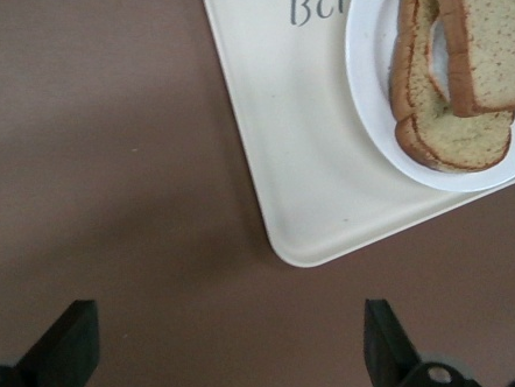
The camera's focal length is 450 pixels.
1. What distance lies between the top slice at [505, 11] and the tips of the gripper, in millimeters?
284 millimeters.
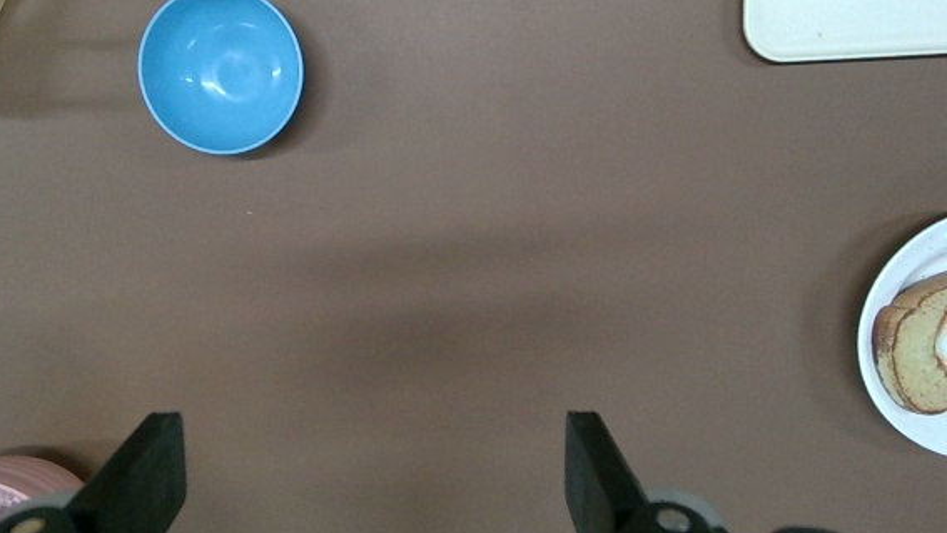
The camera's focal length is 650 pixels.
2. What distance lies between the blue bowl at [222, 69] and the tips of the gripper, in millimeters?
449 millimeters.
